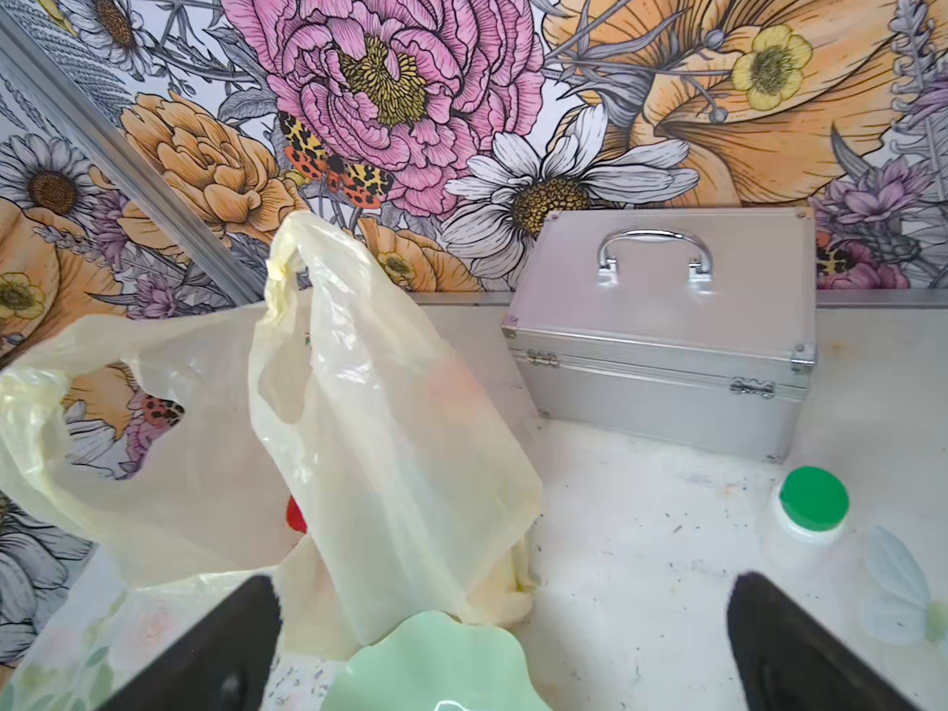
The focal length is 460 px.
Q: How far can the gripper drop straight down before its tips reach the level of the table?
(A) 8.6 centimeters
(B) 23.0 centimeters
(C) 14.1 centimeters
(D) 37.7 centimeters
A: (D)
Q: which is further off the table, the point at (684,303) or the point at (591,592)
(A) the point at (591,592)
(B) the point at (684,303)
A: (B)
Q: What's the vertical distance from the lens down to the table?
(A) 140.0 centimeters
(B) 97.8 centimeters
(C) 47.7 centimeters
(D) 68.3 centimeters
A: (C)
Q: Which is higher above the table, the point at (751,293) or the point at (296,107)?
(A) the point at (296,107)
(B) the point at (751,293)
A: (A)
